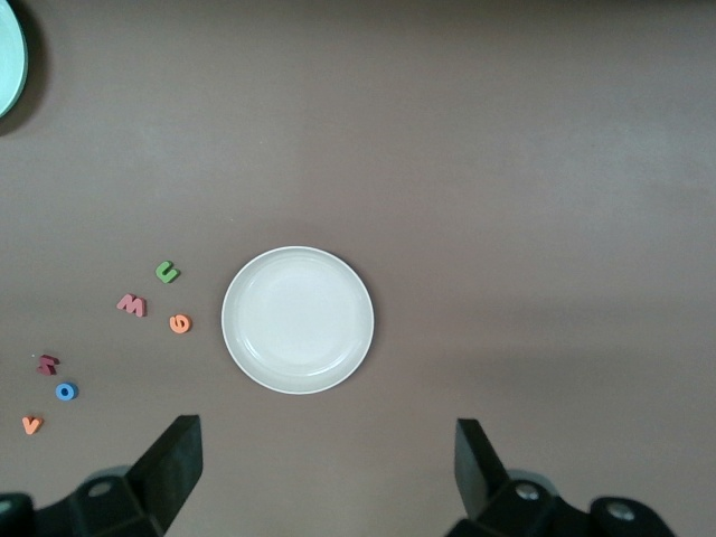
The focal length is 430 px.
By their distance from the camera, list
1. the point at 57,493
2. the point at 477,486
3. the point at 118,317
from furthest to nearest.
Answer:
the point at 57,493
the point at 118,317
the point at 477,486

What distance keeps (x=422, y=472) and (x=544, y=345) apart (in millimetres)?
250

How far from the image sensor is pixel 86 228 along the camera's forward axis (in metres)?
0.576

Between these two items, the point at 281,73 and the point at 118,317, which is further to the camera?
the point at 118,317

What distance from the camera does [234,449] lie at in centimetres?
61.7

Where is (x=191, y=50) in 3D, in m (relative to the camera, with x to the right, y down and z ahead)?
(-0.214, -0.278, 0.544)

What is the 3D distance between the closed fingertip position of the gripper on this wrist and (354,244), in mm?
422

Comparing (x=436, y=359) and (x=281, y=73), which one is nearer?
(x=281, y=73)

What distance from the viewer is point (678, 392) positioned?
0.596 m

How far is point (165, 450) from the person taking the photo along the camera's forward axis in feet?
0.407

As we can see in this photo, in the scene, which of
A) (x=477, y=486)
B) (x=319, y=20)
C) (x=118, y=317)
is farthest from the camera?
(x=118, y=317)

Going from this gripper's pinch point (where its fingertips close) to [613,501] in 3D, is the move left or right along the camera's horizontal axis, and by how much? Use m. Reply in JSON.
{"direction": "right", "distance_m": 0.070}

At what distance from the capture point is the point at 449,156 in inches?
21.97

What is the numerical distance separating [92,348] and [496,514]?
2.123 ft

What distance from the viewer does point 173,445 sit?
0.128 meters

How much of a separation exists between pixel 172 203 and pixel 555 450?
2.064 ft

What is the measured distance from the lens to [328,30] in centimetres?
53.9

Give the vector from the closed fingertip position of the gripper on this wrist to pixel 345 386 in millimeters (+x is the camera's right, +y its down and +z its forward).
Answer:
(-11, 102, 438)

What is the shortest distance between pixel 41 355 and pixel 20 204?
0.687 ft

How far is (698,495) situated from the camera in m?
0.615

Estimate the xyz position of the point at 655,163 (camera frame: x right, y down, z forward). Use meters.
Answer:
(0.382, -0.138, 0.556)

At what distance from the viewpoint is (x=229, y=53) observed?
1.783ft

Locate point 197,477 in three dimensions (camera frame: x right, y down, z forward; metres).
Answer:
(-0.056, 0.071, 0.147)

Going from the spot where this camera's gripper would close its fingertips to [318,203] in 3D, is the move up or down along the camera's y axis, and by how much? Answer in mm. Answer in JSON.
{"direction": "up", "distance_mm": 148}

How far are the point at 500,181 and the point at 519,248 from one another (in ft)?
0.302

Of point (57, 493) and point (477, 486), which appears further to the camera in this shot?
point (57, 493)

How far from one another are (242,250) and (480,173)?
1.079ft
